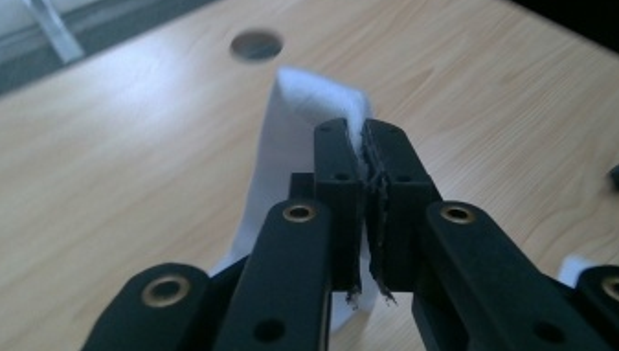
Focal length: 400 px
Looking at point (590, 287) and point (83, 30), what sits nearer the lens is point (590, 287).
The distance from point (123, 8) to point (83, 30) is 6.8 in.
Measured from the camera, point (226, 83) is 13.3 in away.
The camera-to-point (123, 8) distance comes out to 60.2 in.
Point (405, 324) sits 9.0 in from the camera.
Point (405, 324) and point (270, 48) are 10.1 in apart.
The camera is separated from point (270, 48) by 14.2 in.
